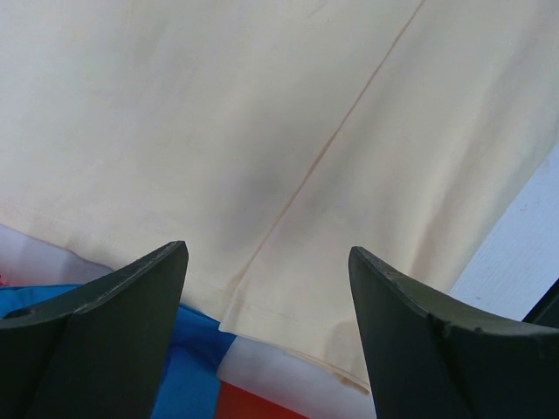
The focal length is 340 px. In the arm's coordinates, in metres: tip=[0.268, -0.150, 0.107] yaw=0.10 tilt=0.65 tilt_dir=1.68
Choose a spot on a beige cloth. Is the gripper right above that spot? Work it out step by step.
Beige cloth: pixel (162, 121)
Where the gripper would land: (273, 206)
Offset right in the image ≈ -0.074 m
Offset up in the image ≈ 0.058 m
Image right, in the arm's axes = (cos(yaw), sin(yaw)) = (cos(0.10), sin(0.10)) = (0.995, 0.100)
Image up, in the arm's axes = (-sin(yaw), cos(yaw)) = (-0.100, 0.995)
Move = offset right · image right + offset up · image up = -0.074 · (0.995, 0.100) + 0.058 · (-0.100, 0.995) = (-0.079, 0.050) m
New position = tip + move = (0.268, -0.150) + (-0.079, 0.050) = (0.189, -0.100) m
Length of the move = √((-0.079)² + 0.050²) = 0.093 m
Lined up (within 0.02 m)? 0.093 ≥ 0.02, so no
